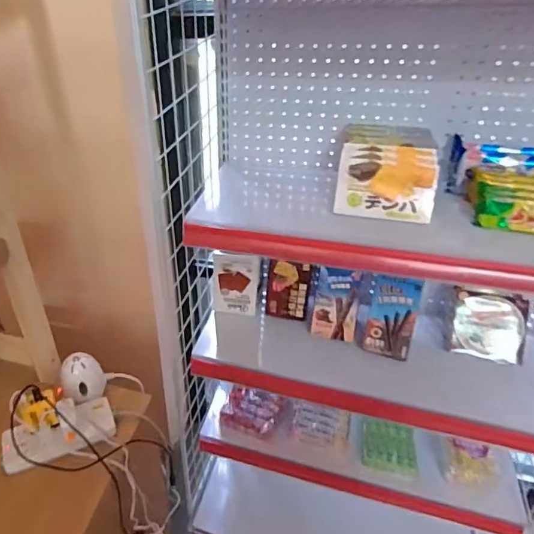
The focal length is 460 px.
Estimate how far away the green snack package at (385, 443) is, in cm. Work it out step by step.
Endpoints: (389, 421), (389, 473)
True span ≈ 11.3 cm
Span in the image = 473 - 421 = 52 px
Distance = focal length · true span / span in the image = 460 · 11.3 / 52 = 100.0 cm
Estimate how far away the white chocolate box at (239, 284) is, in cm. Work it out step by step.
Endpoints: (236, 254), (236, 314)
True span ≈ 12.8 cm
Span in the image = 314 - 254 = 60 px
Distance = focal length · true span / span in the image = 460 · 12.8 / 60 = 98.1 cm
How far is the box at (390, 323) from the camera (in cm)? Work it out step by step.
Endpoints: (395, 277), (381, 356)
True span ≈ 15.7 cm
Span in the image = √((395 - 381)² + (356 - 277)²) = 80 px
Distance = focal length · true span / span in the image = 460 · 15.7 / 80 = 90.3 cm
